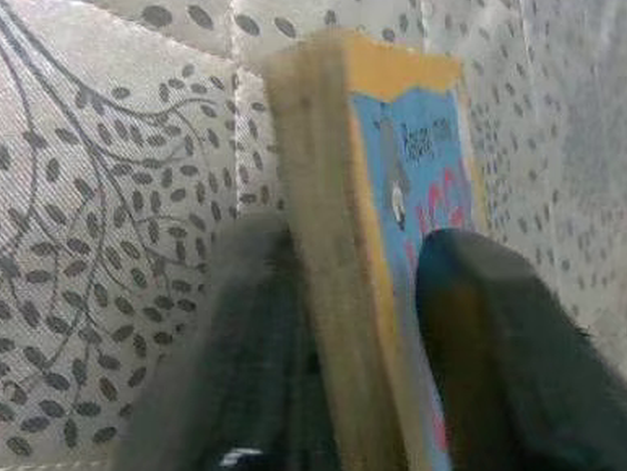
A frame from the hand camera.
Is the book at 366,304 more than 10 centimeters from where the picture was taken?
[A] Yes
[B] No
B
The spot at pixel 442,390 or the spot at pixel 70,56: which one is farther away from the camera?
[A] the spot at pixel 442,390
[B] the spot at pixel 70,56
B
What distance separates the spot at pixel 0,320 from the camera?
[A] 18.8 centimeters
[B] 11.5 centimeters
B
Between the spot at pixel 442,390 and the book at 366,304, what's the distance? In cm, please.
1.5 centimeters
